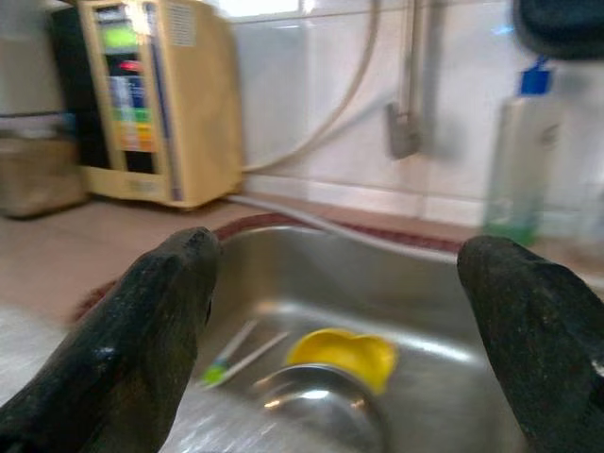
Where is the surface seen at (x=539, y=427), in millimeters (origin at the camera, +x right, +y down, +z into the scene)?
(43, 37, 68)

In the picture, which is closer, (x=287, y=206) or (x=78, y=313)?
(x=78, y=313)

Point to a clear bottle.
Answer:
(517, 159)

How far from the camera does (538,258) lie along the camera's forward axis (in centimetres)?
7.8

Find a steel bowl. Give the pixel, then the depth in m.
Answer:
(317, 401), 0.396 m

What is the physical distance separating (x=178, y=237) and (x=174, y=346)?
0.029 metres

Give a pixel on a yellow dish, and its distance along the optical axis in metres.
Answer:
[343,357], 0.436 metres

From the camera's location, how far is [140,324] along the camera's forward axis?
6.0cm

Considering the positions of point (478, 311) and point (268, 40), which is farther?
point (268, 40)

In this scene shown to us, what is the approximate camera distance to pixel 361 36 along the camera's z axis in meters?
0.506

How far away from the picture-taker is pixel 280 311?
56.3 centimetres

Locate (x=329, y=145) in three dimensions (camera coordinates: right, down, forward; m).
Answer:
(0.046, -0.116, 0.579)

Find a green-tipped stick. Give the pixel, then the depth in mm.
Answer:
[211,375], 475 mm

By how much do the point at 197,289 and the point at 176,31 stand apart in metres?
0.480

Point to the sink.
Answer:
(444,293)

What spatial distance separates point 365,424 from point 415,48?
16.78 inches

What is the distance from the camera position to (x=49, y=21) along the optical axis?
54.1cm

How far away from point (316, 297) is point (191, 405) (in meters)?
0.373

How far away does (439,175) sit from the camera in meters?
0.520

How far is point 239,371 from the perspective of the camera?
0.482 meters

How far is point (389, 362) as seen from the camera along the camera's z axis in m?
0.418
